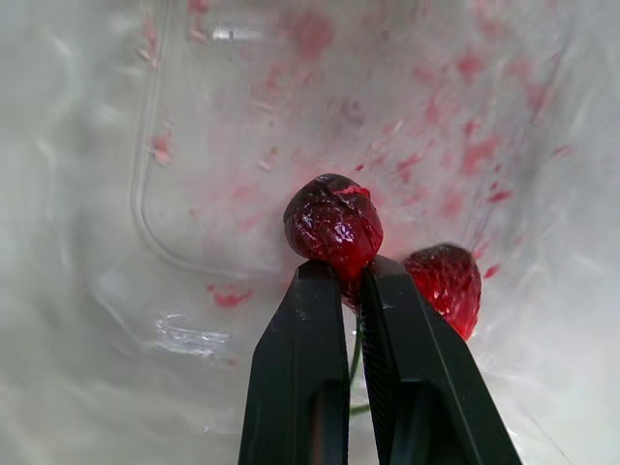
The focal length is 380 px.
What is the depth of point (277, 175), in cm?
10.8
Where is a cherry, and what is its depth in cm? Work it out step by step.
Location: (444, 271)
Edge pixels: (423, 249), (479, 309)
Apparent size = √((479 − 423)² + (309 − 249)²) = 82 px
True size ≈ 2.5 cm
Depth = focal length × true size ÷ apparent size = 380 × 2.5 ÷ 82 = 11.6 cm
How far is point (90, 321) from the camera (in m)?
0.107
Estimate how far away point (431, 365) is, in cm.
6.1
